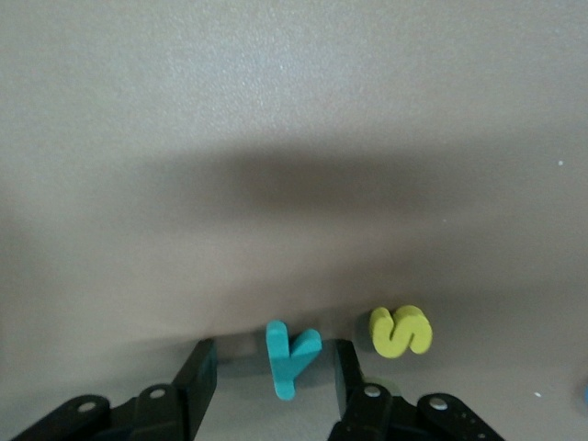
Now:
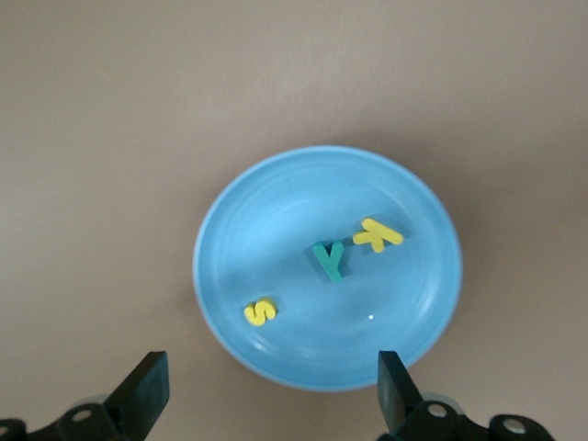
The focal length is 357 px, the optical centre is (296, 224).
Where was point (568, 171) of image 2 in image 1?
[192, 207]
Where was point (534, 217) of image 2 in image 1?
[136, 281]
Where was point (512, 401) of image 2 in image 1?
out of view
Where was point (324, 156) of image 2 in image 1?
out of view
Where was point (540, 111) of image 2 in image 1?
[130, 77]
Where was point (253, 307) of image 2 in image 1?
out of view
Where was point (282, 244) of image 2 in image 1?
out of view
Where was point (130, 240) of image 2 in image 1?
out of view
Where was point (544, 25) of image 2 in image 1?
out of view
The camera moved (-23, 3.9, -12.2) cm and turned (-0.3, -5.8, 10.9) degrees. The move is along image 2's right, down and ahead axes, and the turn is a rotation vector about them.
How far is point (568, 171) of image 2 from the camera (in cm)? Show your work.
Match in image 1: (192, 207)
Lens distortion: small
Without the rotation = (192, 207) rotated by (0.3, 5.8, -10.9) degrees = (229, 222)
Disparity in x = 229 − 568 = -339 px
Pixels from centre = 229 − 296 = -67 px
Depth = (focal length × move right − pixels from centre × move ahead) / disparity = (357 × (-23) − (-67) × (-12.2)) / (-339) = (-8211 − 817.4) / (-339) = -9028.4 / (-339) = 26.6 cm
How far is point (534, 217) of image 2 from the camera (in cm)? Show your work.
Match in image 1: (136, 281)
Lens distortion: small
Without the rotation = (136, 281) rotated by (0.3, 5.8, -10.9) degrees = (190, 302)
Disparity in x = 190 − 534 = -344 px
Pixels from centre = 190 − 296 = -106 px
Depth = (focal length × move right − pixels from centre × move ahead) / disparity = (357 × (-23) − (-106) × (-12.2)) / (-344) = (-8211 − 1293.2) / (-344) = -9504.2 / (-344) = 27.6 cm
